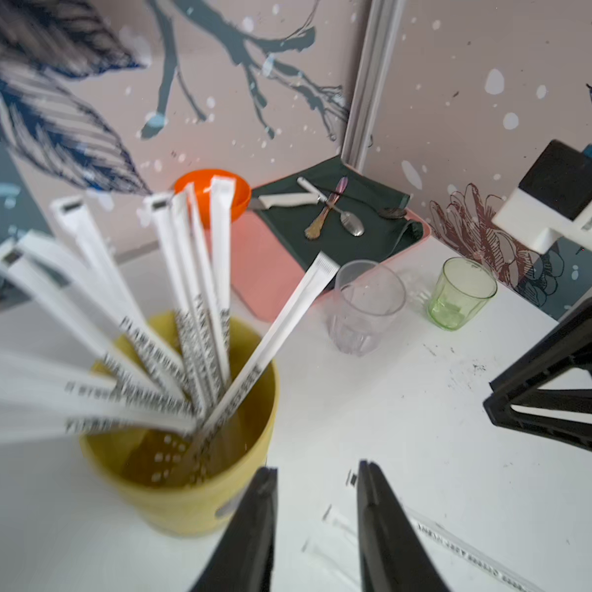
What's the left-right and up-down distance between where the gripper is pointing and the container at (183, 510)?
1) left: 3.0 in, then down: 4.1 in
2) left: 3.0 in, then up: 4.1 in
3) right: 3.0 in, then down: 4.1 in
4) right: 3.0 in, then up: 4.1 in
1) left: 3.0 in, then down: 4.1 in

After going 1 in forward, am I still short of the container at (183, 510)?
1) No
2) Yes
2) Yes

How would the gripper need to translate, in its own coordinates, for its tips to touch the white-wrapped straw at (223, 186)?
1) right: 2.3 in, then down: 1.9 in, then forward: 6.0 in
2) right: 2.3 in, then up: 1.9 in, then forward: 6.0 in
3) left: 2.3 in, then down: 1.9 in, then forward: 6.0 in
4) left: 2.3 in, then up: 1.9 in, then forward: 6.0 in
4) left: 2.3 in, then up: 1.9 in, then forward: 6.0 in

